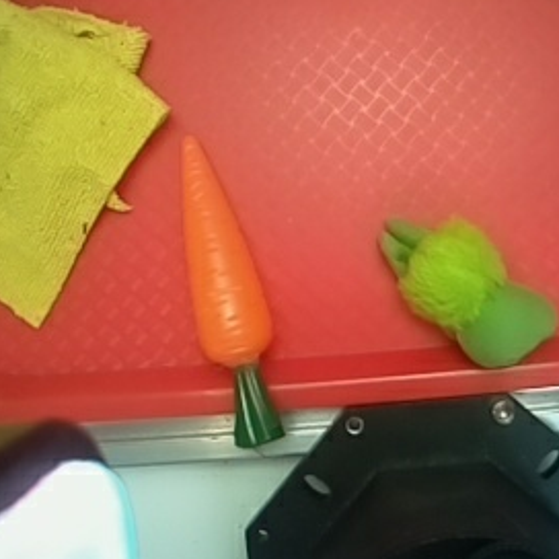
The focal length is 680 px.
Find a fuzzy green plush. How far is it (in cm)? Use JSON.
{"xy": [467, 288], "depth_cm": 25.6}
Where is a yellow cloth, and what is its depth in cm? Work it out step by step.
Location: (35, 151)
Opposite edges: (39, 325), (62, 8)
Apparent size = sqrt((62 - 39)^2 + (325 - 8)^2) = 318 px
Physical size: about 13.5 cm
Distance from the camera = focal length * physical size / apparent size = 680 * 13.5 / 318 = 28.9 cm
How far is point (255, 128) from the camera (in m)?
0.290
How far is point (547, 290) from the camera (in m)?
0.289
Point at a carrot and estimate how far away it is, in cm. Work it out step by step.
Location: (225, 270)
Opposite edges: (197, 143), (258, 445)
Apparent size = sqrt((258 - 197)^2 + (445 - 143)^2) = 308 px
Physical size: about 12.4 cm
Distance from the camera = focal length * physical size / apparent size = 680 * 12.4 / 308 = 27.4 cm
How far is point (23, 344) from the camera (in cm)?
28.1
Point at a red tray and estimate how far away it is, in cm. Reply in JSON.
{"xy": [356, 68], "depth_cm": 29.3}
